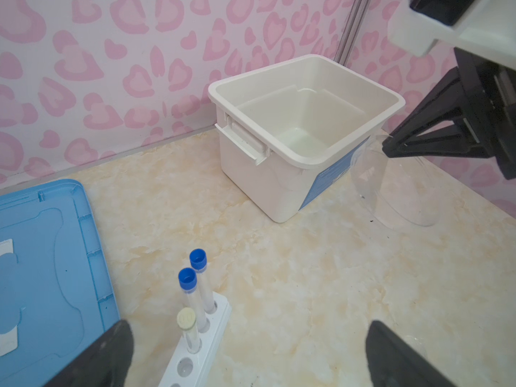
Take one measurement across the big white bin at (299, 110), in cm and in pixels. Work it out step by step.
Real span ≈ 34.3 cm
Edges: (229, 177), (340, 65)
Span in pixels = √((340 - 229)² + (177 - 65)²) = 158 px
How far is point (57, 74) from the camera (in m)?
0.407
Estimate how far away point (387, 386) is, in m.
0.081
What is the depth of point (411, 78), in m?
0.675
